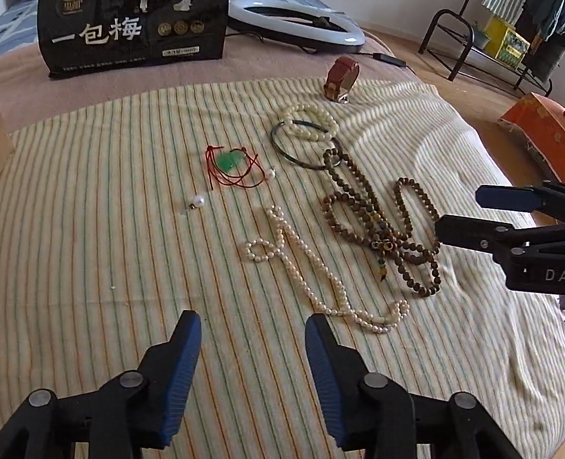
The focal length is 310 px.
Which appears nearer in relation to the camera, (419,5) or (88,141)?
(88,141)

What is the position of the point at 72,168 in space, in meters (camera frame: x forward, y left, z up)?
(0.213, 0.172, 0.053)

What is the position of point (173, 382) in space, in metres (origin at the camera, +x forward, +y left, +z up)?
(0.074, 0.029, -0.042)

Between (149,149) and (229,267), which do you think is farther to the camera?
(149,149)

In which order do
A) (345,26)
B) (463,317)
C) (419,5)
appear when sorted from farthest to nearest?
(419,5) → (345,26) → (463,317)

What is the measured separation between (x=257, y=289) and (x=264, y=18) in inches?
15.91

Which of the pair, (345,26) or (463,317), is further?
(345,26)

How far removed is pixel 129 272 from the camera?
18.0cm

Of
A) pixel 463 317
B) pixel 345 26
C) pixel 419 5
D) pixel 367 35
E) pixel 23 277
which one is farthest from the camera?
pixel 419 5

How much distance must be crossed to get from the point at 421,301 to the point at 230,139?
0.210 m

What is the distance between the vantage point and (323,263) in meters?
0.219

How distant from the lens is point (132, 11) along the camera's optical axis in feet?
0.882

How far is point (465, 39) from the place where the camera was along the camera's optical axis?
137.7cm

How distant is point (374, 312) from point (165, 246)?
0.150 m

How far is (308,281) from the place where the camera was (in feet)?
0.682

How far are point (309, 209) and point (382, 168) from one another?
104 mm

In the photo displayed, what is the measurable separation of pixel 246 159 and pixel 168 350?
197 mm

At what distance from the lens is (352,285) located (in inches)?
8.49

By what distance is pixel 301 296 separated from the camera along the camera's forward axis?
20.1cm

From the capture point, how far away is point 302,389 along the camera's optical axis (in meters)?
0.167

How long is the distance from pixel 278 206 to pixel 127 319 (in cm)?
13.2

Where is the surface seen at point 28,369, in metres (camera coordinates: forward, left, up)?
(0.128, 0.153, -0.085)

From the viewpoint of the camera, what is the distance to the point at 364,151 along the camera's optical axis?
11.78 inches
